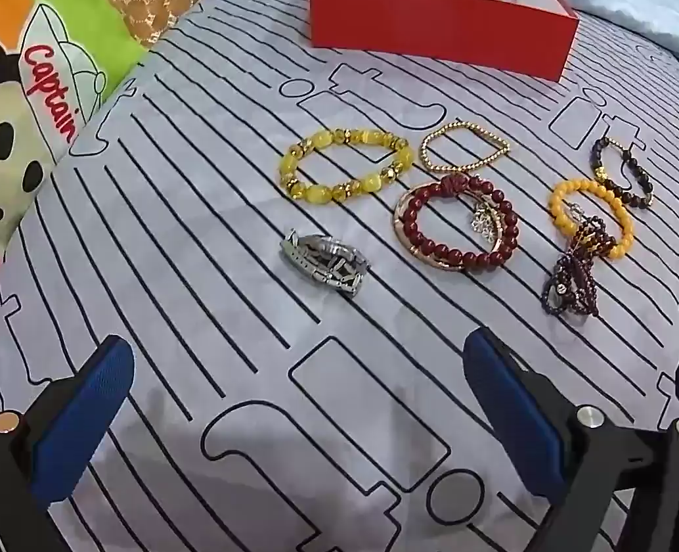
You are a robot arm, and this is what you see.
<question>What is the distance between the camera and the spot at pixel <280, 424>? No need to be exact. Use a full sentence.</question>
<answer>The camera depth at the spot at pixel <280, 424> is 165mm.</answer>
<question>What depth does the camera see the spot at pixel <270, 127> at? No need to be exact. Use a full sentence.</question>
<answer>From the lens, the spot at pixel <270, 127> is about 250mm away.</answer>
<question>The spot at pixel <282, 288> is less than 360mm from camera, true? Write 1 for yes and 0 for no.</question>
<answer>1</answer>
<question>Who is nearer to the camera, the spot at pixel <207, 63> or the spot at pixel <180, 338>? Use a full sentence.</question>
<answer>Of the spot at pixel <180, 338> and the spot at pixel <207, 63>, the one nearer the lens is the spot at pixel <180, 338>.</answer>
